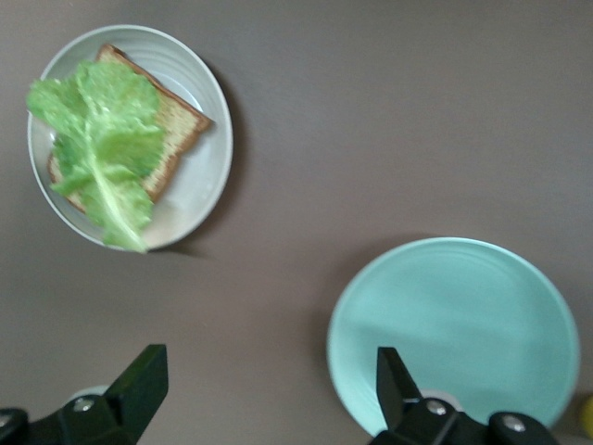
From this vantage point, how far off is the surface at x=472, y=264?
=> 30.1 cm.
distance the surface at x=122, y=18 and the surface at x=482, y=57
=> 32.8 cm.
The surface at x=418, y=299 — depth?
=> 31.6 cm.
